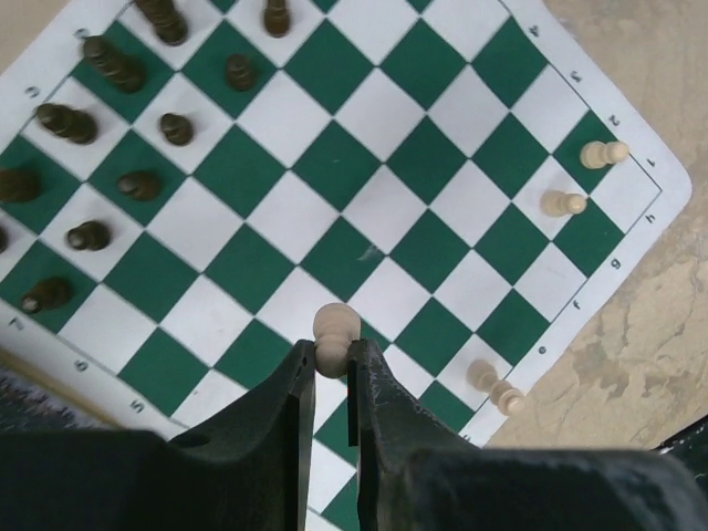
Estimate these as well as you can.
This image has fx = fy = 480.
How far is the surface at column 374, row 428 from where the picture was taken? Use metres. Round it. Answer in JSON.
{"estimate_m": 0.08}
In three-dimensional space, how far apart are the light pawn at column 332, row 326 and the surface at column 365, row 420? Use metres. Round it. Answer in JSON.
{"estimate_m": 0.07}
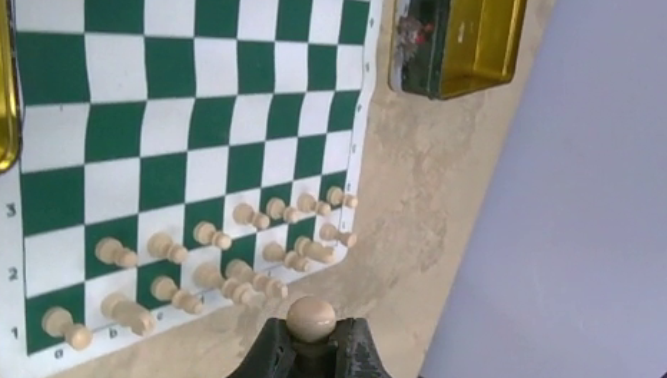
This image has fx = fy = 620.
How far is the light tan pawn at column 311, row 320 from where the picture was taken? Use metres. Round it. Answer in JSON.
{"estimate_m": 0.13}
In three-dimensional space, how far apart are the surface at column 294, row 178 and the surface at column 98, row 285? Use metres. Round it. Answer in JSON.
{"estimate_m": 0.18}
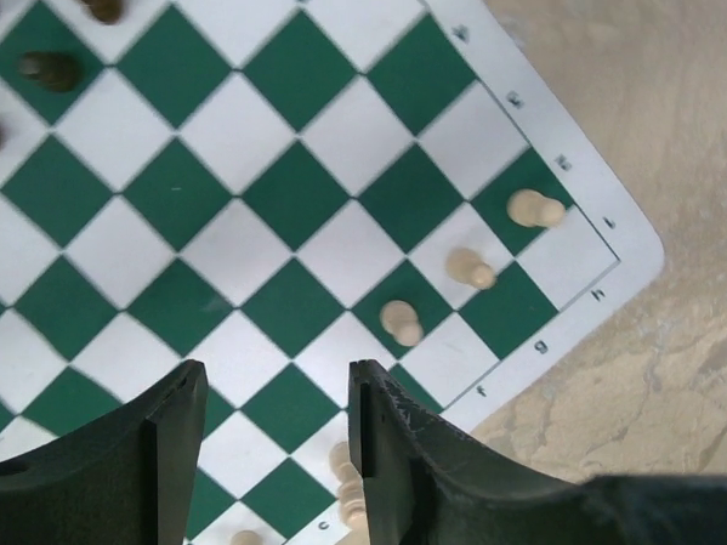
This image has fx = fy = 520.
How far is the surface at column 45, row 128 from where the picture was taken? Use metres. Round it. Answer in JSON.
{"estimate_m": 0.21}
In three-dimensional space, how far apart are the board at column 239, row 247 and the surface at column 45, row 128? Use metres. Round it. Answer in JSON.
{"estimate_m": 0.10}
